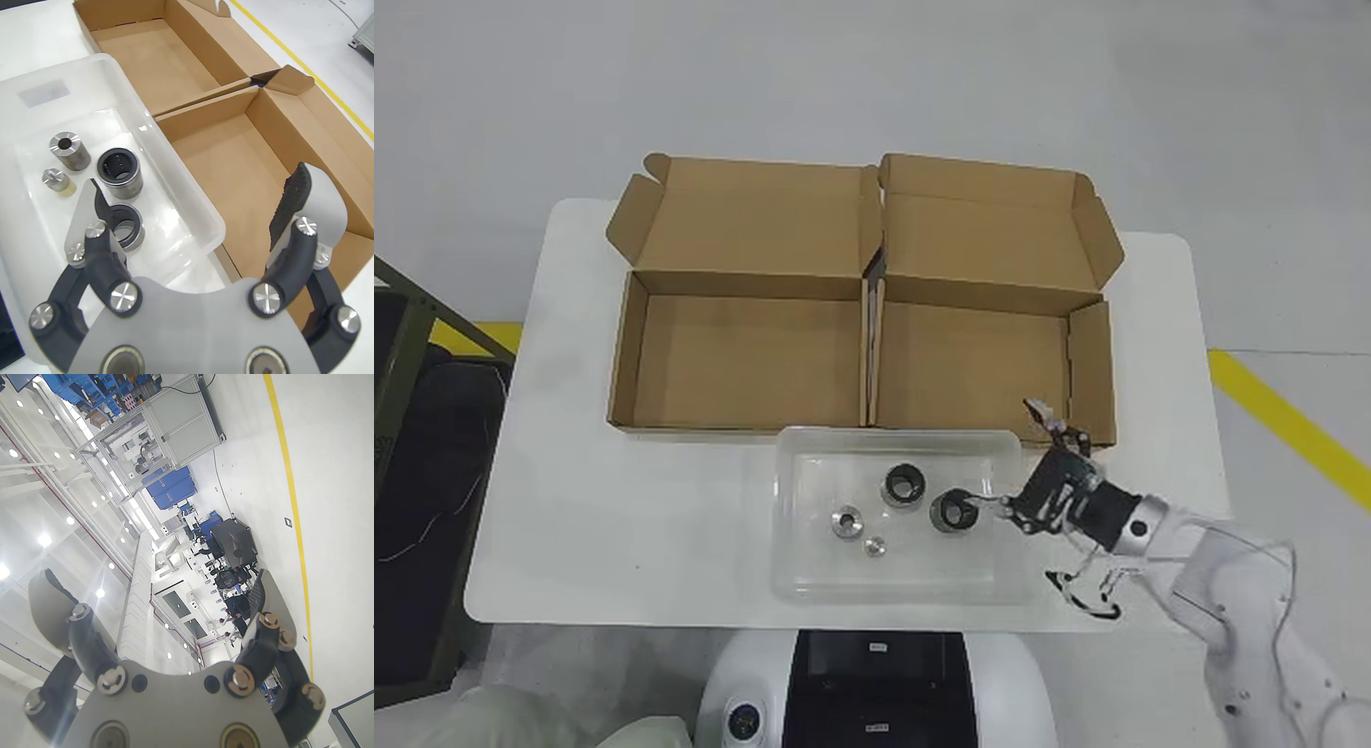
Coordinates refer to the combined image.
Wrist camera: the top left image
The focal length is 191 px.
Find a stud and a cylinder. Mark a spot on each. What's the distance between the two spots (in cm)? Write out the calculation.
Stud: at (55, 181), depth ~ 23.8 cm
Cylinder: at (69, 150), depth ~ 25.2 cm
Difference in the image plane ~ 4.1 cm
Depth difference = 25.2 - 23.8 = 1.4 cm
Distance = sqrt(difference in the image plane**2 + depth difference**2) = sqrt(4.1**2 + 1.4**2) = 4.3 cm
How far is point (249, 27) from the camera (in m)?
1.749
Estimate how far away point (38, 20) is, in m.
0.404
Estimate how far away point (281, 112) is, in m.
0.337
